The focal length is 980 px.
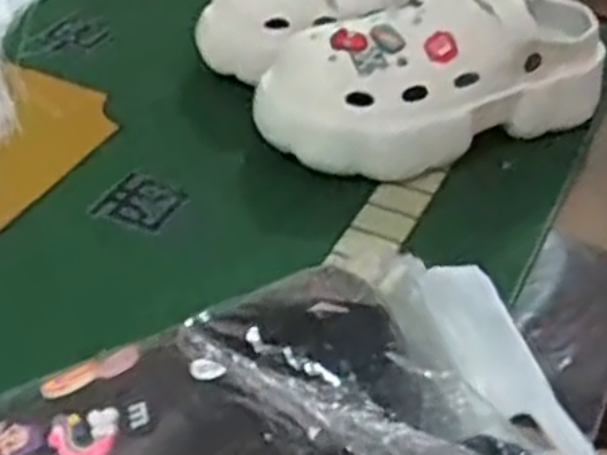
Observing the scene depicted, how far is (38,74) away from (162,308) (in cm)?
28.6

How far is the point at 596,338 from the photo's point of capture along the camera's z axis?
633 millimetres

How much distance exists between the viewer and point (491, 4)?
71.6 cm

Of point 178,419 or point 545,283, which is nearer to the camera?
point 178,419

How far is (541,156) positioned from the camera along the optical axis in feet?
2.587

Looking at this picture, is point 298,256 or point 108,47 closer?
point 298,256

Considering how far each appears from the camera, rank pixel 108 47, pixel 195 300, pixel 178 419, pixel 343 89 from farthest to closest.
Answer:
pixel 108 47, pixel 343 89, pixel 195 300, pixel 178 419

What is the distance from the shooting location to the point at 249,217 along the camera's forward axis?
0.698 m

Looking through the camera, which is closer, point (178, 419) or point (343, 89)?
point (178, 419)

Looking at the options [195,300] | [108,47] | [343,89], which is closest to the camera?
[195,300]

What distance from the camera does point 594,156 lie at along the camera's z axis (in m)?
0.793

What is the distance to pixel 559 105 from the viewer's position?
30.76 inches

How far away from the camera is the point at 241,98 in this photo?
795 mm

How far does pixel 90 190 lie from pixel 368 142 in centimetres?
20.3

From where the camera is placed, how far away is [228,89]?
808mm

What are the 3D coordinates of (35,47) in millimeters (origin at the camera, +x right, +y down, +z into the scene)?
(-230, -153, 862)

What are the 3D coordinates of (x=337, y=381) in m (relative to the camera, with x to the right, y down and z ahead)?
(0.015, 0.067, 0.425)

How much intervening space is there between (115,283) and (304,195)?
160 millimetres

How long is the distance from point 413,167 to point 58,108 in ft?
0.923

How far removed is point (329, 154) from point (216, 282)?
0.470 ft

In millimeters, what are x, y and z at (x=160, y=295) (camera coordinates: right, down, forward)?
(-92, 44, 636)

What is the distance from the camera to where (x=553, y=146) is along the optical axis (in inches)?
31.32

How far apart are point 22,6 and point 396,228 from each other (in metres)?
0.426
